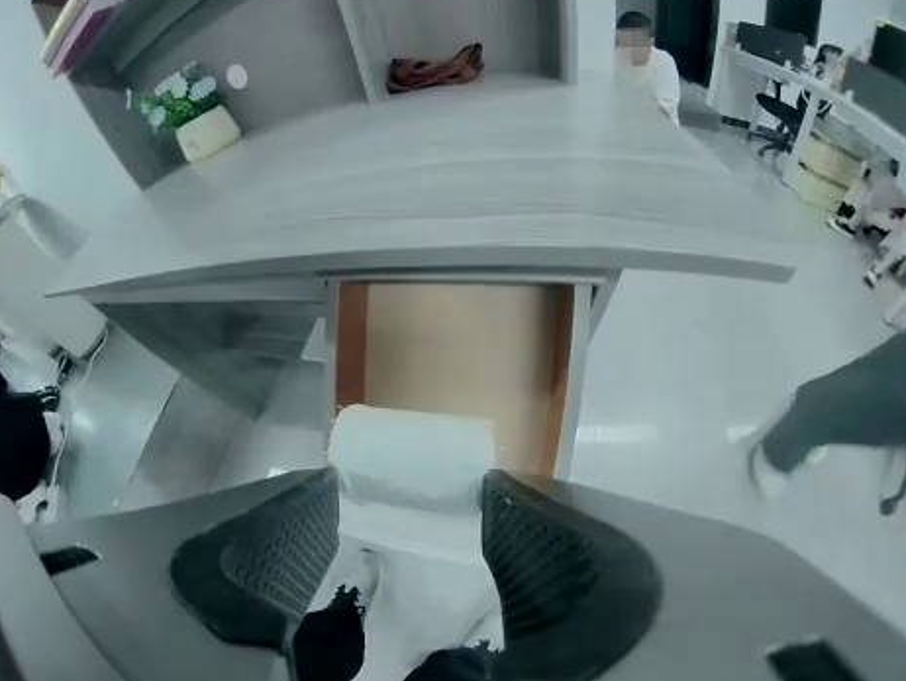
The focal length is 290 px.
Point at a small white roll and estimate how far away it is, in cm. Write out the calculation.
Position in the image: (389, 456)
Edge pixels: (405, 505), (415, 413)
Apparent size = √((415 − 405)² + (505 − 413)²) = 93 px
Real size ≈ 2.8 cm
Distance = focal length × real size / apparent size = 290 × 2.8 / 93 = 8.7 cm
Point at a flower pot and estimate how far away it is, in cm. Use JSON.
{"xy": [214, 130], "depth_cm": 42.5}
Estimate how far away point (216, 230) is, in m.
0.20
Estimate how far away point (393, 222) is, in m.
0.15
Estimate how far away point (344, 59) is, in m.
0.38
